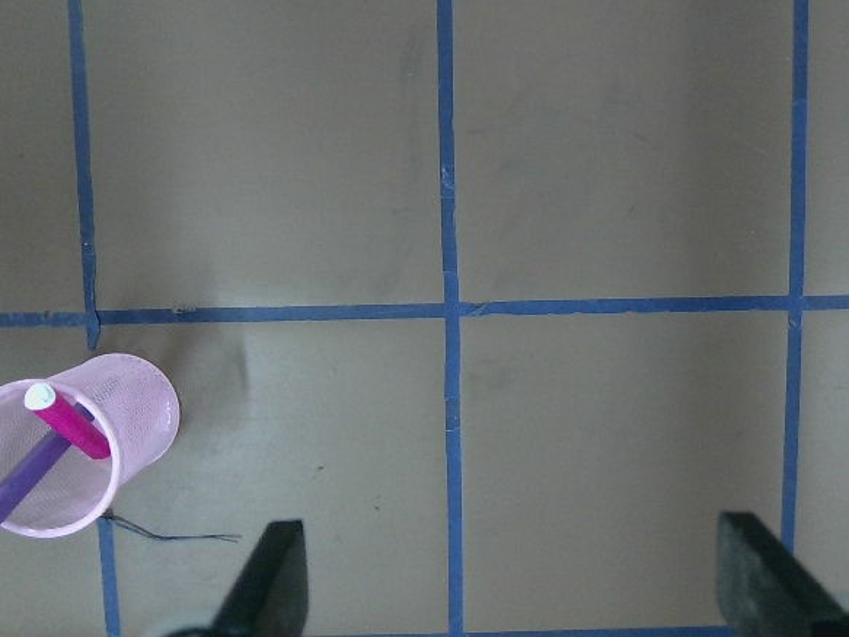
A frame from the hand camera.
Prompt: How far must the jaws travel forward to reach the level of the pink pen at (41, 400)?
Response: 195 mm

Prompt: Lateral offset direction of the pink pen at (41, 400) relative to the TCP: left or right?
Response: left

